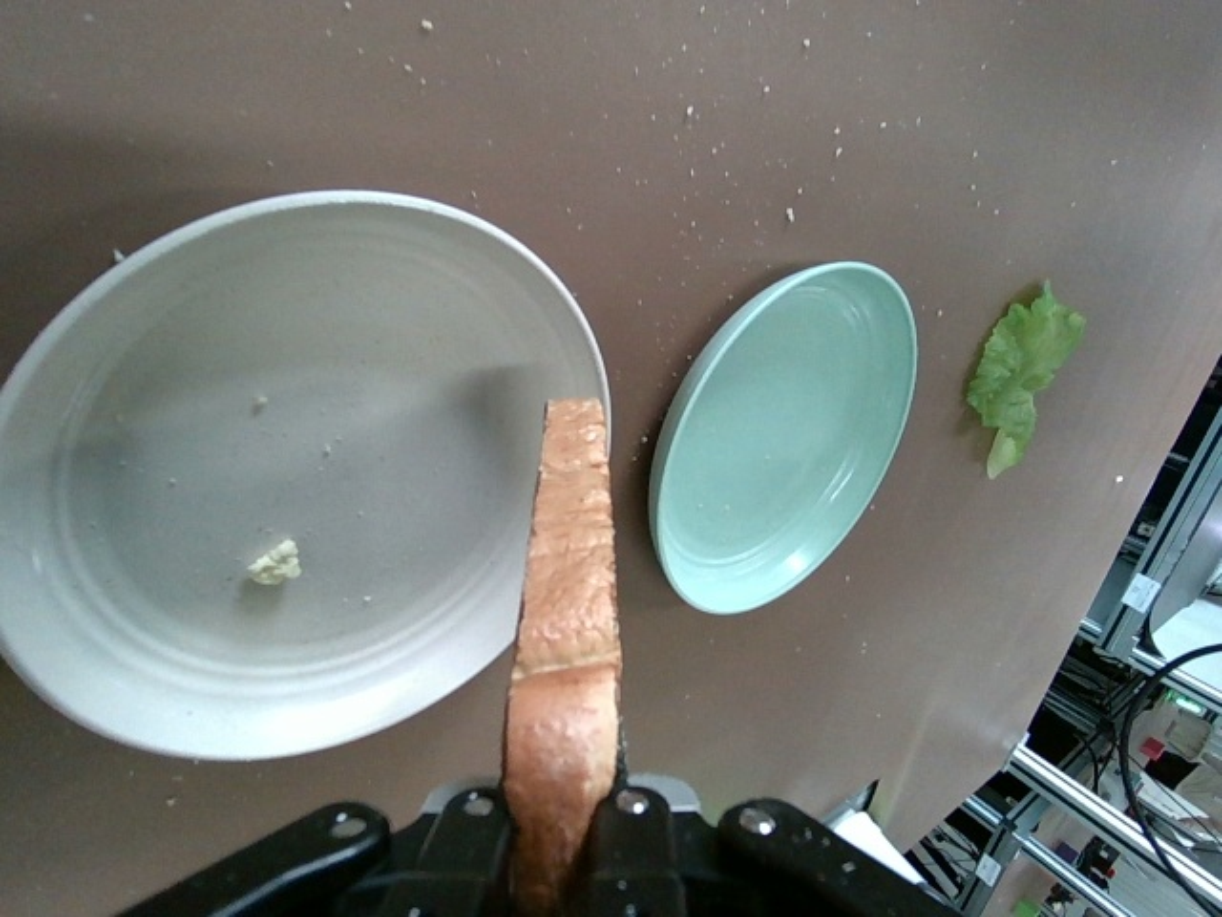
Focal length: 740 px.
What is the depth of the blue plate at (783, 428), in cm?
38.4
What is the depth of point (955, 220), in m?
0.450
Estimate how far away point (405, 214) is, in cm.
21.8
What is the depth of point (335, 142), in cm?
21.8
